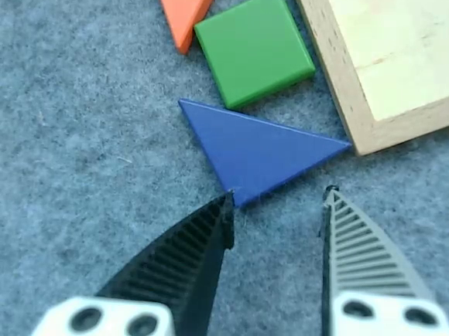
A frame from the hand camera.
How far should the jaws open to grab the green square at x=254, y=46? approx. 0.035 m
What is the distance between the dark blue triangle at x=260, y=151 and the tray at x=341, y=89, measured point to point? approx. 0.036 m
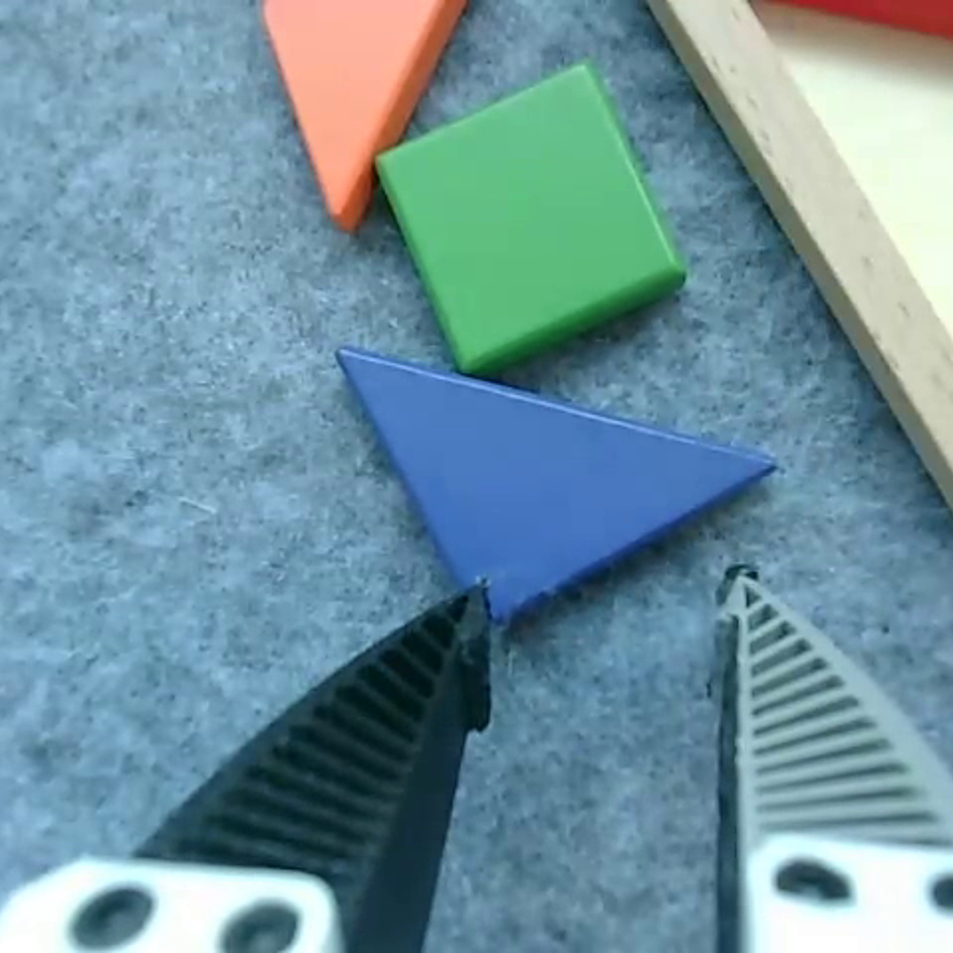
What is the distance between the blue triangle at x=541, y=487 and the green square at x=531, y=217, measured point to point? approx. 0.038 m
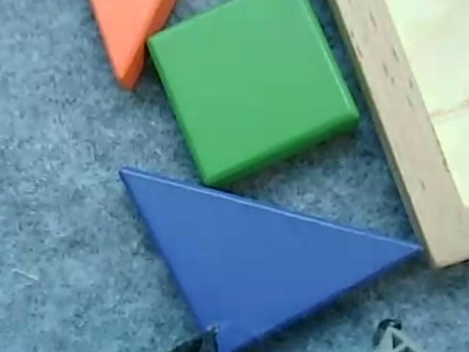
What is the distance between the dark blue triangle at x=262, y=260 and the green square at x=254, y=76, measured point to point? approx. 0.038 m
